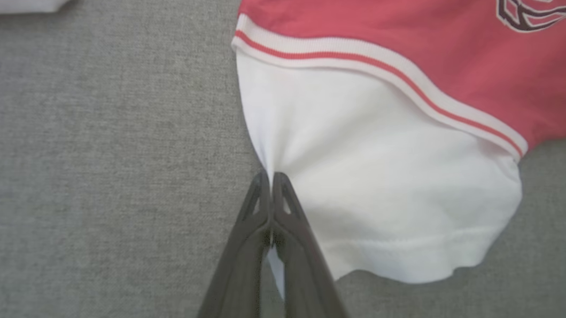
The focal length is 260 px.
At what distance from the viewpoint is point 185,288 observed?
0.10 metres

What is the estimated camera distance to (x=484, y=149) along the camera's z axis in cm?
13.2

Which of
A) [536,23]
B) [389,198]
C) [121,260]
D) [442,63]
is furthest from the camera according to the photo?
[536,23]

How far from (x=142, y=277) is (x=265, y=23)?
12.8 centimetres

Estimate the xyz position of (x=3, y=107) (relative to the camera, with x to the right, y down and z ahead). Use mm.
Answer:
(-115, -21, 97)

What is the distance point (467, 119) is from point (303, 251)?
0.390 ft

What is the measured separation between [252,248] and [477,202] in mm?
110

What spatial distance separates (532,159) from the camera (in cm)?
15.1

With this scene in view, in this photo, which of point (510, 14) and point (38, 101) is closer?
point (38, 101)

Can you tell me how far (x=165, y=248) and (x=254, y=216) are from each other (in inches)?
1.78

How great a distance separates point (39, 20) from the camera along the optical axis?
11.0 centimetres

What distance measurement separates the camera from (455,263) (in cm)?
11.7

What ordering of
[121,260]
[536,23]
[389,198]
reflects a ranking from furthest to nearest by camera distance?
[536,23]
[389,198]
[121,260]

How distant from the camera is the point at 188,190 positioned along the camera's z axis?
0.347 feet

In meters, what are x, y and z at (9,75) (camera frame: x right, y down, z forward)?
(-0.117, -0.036, 0.101)

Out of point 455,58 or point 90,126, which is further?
point 455,58

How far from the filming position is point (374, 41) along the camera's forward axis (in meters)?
0.13

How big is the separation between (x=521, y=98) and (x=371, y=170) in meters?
0.10

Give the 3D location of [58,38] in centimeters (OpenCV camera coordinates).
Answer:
(-10.2, -5.5, 11.0)

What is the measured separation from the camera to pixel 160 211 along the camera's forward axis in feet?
0.33

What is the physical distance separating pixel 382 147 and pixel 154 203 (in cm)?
10.4

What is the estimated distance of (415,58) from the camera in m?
0.14

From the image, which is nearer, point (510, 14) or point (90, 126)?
point (90, 126)
